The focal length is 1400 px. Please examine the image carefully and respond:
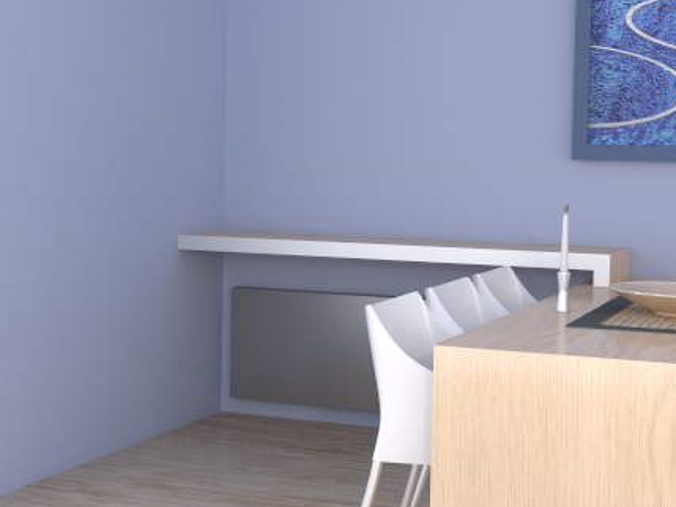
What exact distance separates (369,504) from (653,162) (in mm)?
2418

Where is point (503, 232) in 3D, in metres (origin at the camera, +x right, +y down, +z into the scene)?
(0.69, -0.09, 5.94)

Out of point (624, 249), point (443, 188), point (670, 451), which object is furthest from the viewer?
point (443, 188)

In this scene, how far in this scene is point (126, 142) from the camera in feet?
18.1

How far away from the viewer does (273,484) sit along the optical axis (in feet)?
16.7

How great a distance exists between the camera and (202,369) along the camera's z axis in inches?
246

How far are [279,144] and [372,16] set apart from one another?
2.32ft

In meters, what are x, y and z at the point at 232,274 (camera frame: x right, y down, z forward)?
(-0.49, 0.10, 6.39)

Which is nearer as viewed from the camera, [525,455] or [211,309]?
[525,455]

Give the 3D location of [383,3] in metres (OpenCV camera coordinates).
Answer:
(0.20, -1.08, 6.06)

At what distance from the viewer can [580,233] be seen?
5825 millimetres

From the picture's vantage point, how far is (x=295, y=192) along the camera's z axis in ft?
20.5

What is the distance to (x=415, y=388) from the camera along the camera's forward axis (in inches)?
150

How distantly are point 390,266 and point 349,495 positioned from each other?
1.42 metres

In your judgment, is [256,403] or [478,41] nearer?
[478,41]

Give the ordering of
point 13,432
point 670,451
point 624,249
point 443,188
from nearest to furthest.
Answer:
point 670,451 → point 13,432 → point 624,249 → point 443,188

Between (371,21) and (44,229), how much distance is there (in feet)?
6.16

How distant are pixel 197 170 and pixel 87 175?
36.9 inches

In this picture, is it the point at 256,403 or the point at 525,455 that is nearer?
the point at 525,455

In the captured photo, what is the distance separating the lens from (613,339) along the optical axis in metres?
3.83

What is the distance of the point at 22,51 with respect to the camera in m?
4.79

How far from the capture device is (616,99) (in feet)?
18.6

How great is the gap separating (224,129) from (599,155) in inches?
67.2
